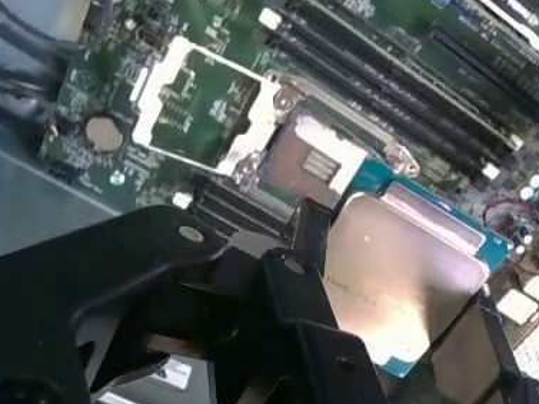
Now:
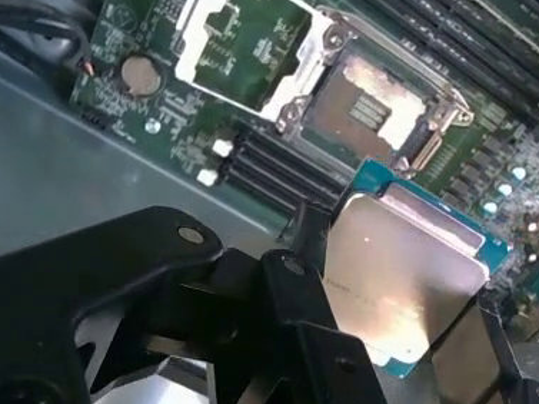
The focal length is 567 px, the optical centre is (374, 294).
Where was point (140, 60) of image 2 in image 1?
[103, 120]
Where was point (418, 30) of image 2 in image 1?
[363, 92]
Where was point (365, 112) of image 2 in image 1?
[317, 165]
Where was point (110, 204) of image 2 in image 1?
hidden
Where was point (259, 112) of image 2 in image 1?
[215, 167]
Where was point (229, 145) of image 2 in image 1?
[188, 197]
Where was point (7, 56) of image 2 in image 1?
out of view
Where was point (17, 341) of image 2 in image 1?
on the gripper
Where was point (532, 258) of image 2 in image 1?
hidden
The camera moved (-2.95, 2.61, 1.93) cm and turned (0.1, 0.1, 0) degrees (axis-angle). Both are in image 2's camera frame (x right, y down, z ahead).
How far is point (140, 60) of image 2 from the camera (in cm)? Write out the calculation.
Same point in image 1: (103, 120)
Lens distortion: small
Corrected for the turn = (103, 120) rotated by (-0.1, -0.1, 0) degrees = (102, 121)
Shift in y = 121 − 60 = 61 px
Pixels from centre = 121 − 294 = -173 px
Depth = (focal length × move down − pixels from centre × move ahead) ÷ shift = (567 × 2.61 − (-173) × 1.93) ÷ 61 = (1479.87 − (-333.89)) ÷ 61 = 1813.76 ÷ 61 = 29.7 cm
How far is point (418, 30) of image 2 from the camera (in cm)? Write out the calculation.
Same point in image 1: (363, 92)
Lens distortion: small
Corrected for the turn = (363, 92) rotated by (-0.1, -0.1, 0) degrees = (362, 93)
Shift in y = 93 − 30 = 63 px
Pixels from centre = 93 − 294 = -201 px
Depth = (focal length × move down − pixels from centre × move ahead) ÷ shift = (567 × 2.61 − (-201) × 1.93) ÷ 63 = (1479.87 − (-387.93)) ÷ 63 = 1867.8 ÷ 63 = 29.6 cm
